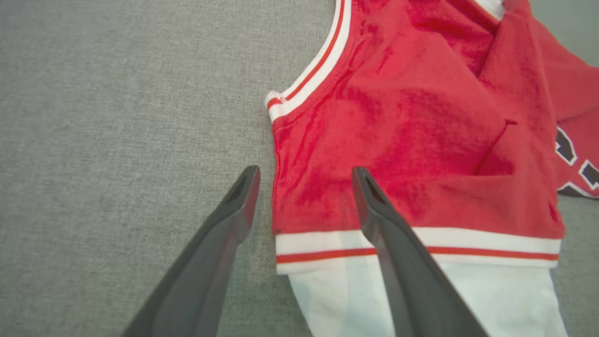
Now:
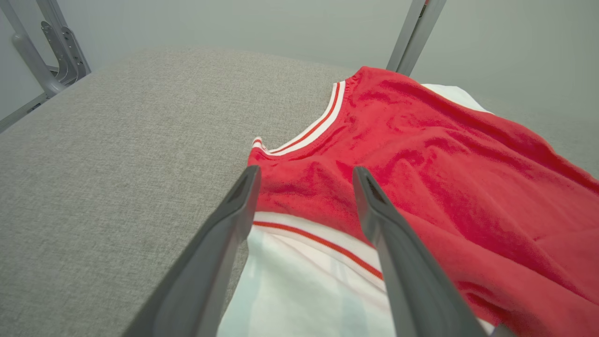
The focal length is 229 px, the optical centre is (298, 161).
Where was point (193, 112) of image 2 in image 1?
[144, 22]
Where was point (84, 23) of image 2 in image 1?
out of view
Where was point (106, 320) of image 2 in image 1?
[72, 294]
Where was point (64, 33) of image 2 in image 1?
out of view
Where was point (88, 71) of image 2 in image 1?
out of view
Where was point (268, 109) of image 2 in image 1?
[246, 16]
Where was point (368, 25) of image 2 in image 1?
out of view
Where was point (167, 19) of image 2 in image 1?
out of view
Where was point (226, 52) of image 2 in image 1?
out of view
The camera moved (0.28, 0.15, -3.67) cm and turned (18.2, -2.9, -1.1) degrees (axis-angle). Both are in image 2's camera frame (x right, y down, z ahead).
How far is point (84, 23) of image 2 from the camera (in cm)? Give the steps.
Match in image 1: out of view, so can't triangulate
Depth ≈ 65.9 cm
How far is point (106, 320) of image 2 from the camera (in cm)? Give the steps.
Match in image 1: (72, 294)
Lens distortion: too large to triangulate
Depth ≈ 11.5 cm
